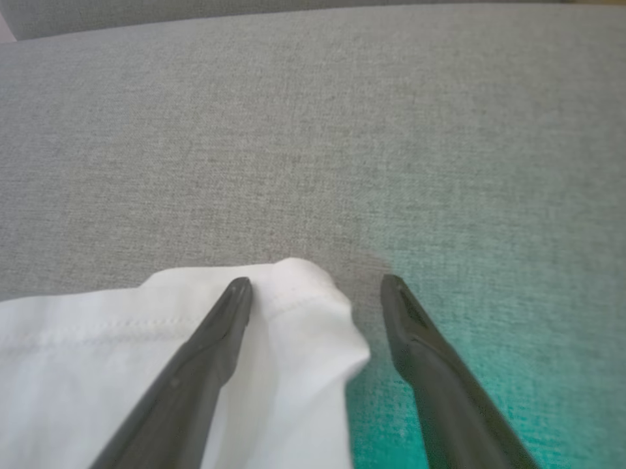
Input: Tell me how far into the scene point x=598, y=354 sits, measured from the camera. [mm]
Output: Looks like 84mm.
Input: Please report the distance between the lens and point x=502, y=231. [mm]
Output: 102mm or so.
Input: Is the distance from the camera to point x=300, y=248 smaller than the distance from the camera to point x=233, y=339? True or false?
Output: False
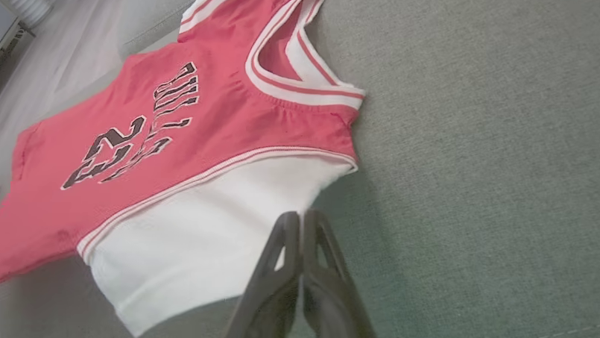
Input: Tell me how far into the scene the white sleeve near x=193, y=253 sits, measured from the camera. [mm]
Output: Looks like 186mm.
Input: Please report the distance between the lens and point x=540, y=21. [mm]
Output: 234mm or so.
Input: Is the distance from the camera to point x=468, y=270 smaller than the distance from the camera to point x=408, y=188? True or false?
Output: True
